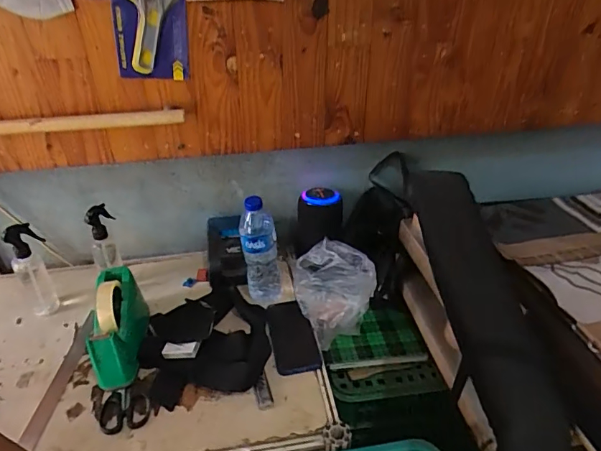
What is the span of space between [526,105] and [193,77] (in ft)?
2.22

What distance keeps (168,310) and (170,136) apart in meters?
0.34

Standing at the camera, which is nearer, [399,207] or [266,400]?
[266,400]

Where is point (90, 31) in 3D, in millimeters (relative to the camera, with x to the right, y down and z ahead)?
(-359, -332, 789)

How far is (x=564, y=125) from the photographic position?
40.94 inches

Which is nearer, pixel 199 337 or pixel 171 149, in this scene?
pixel 199 337

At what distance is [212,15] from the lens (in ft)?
2.82

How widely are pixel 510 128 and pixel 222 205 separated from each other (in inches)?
25.75

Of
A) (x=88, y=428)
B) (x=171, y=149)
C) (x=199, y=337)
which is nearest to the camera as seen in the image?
(x=88, y=428)

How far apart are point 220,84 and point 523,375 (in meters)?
0.71

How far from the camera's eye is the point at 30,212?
1.00 meters

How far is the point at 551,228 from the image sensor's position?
3.487 ft

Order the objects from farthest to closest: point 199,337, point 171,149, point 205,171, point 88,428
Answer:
point 205,171
point 171,149
point 199,337
point 88,428

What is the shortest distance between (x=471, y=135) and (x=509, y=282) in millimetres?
364

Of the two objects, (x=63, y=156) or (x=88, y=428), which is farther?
(x=63, y=156)

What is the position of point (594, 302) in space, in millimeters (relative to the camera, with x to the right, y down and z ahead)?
(531, 139, 831)

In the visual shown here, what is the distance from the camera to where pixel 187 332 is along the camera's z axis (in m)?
0.83

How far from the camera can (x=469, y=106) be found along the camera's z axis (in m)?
0.95

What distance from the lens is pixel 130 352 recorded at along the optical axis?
775 mm

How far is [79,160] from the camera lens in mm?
901

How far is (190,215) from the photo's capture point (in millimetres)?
1048

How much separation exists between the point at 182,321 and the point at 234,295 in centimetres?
11.9

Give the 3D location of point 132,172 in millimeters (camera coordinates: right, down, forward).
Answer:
(-370, -116, 1015)
